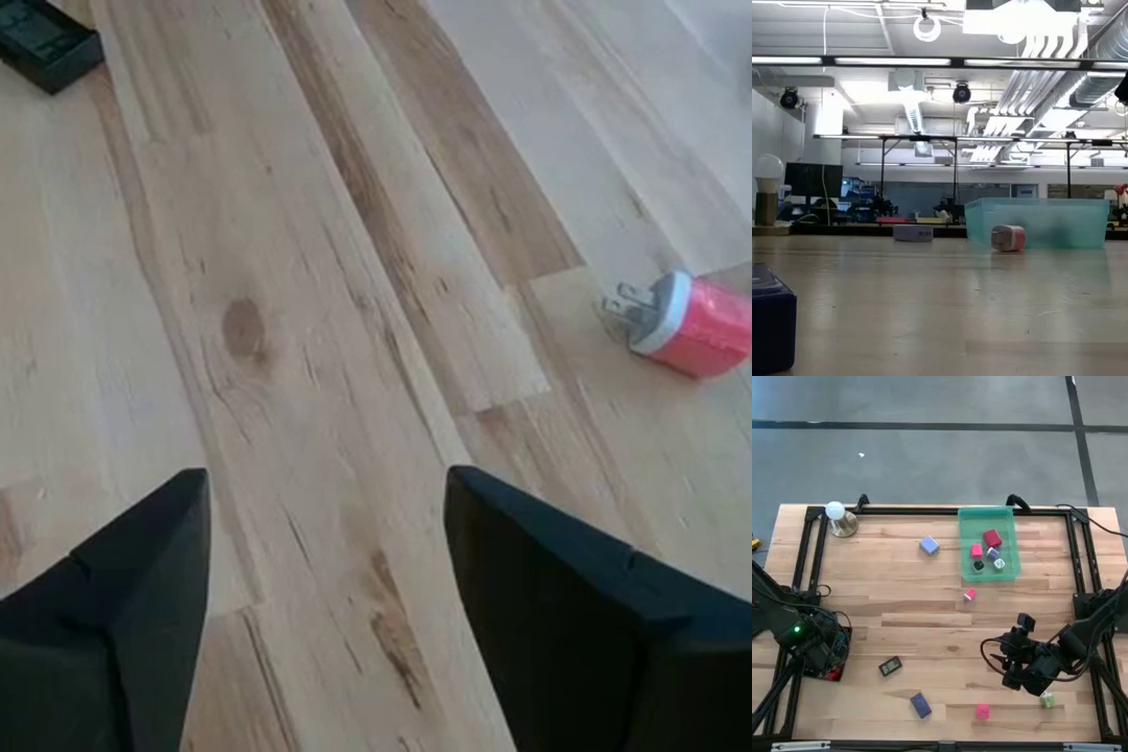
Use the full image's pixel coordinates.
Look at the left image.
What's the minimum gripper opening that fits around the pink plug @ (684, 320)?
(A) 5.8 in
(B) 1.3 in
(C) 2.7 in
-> B
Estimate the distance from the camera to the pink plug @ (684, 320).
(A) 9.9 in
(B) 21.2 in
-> A
